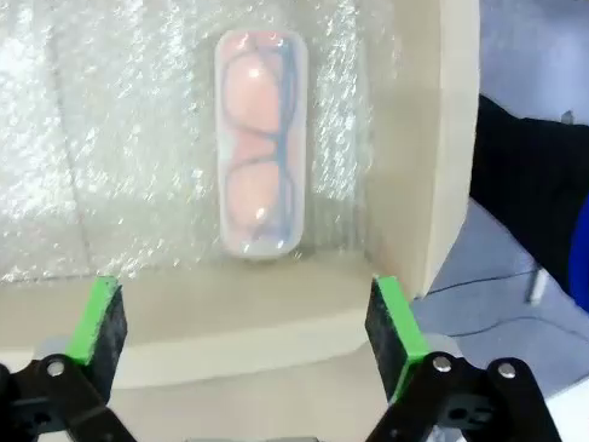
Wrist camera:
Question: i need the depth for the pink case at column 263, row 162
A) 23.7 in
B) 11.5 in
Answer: B) 11.5 in

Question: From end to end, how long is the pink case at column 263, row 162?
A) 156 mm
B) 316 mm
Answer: A) 156 mm

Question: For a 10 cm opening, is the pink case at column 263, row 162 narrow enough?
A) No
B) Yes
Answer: B) Yes

